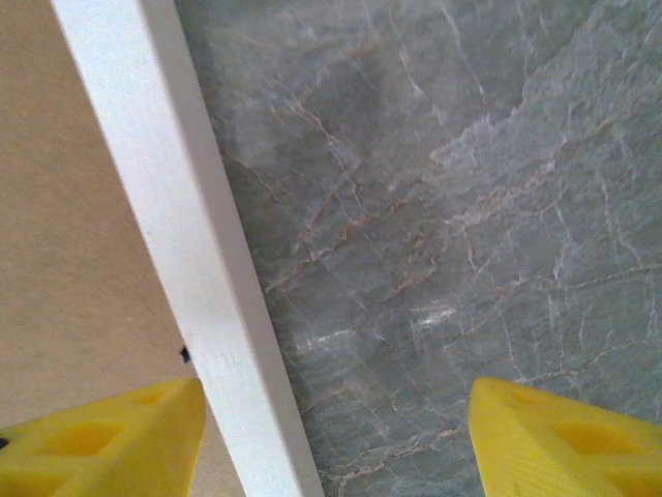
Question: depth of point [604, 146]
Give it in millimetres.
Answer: 121

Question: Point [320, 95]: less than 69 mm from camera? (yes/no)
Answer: no

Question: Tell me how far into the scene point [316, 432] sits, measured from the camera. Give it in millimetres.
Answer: 155

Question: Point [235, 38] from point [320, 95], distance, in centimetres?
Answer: 2.7

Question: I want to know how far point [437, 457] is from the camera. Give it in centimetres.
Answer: 16.1

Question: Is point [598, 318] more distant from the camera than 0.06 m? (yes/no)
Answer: yes

